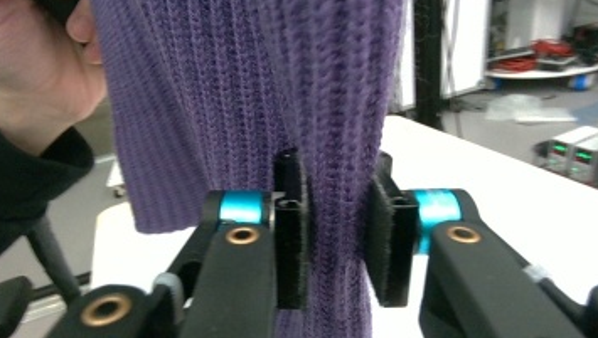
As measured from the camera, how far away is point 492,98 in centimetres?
250.7

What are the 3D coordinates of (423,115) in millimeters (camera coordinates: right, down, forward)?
(492, -214, 1453)

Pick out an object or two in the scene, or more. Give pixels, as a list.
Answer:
- fabric (272, 88)

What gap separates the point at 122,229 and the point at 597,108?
8.350 ft

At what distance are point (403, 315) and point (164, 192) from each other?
243 millimetres

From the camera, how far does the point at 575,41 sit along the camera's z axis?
2.559 metres

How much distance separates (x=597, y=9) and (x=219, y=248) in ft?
11.598

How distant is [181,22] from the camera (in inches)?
4.50

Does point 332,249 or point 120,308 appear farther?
point 332,249

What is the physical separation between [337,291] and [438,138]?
0.567 m

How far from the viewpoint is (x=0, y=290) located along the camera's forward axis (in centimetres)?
41.8

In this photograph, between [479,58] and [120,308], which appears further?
[479,58]

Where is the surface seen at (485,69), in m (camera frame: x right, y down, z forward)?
(1.309, -0.698, 2.569)

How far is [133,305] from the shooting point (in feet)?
0.172

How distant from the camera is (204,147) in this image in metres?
0.126

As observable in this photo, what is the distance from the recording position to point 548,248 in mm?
358

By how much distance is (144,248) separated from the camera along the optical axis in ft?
1.857

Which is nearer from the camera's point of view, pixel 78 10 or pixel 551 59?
pixel 78 10
